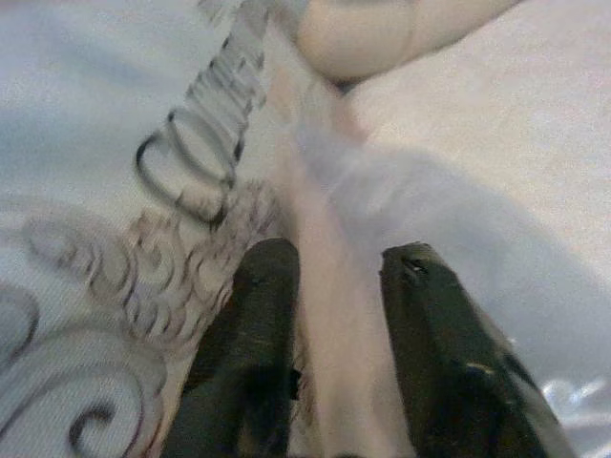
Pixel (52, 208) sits 145 mm from the camera.
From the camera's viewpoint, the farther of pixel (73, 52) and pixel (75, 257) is pixel (73, 52).
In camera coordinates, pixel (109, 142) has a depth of 186 mm.
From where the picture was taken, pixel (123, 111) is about 207 mm away.
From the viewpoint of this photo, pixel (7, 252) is 124 mm away.
